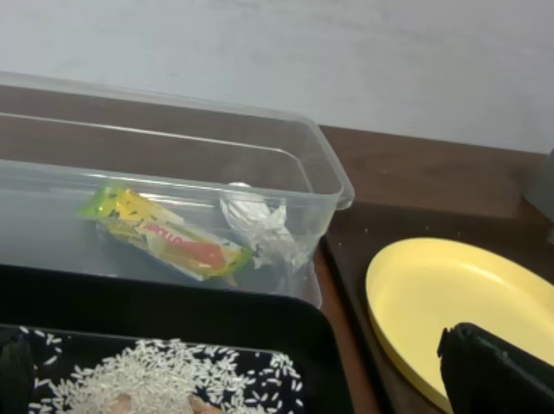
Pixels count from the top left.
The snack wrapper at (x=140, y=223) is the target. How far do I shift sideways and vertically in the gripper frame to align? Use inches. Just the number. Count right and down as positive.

-2.1, 2.5

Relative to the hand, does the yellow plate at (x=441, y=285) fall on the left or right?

right

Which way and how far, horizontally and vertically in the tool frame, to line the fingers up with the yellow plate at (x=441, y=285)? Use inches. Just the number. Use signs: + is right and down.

6.8, 6.5

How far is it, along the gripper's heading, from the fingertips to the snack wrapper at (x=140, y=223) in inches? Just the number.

6.4

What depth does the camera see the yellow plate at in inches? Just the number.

14.9

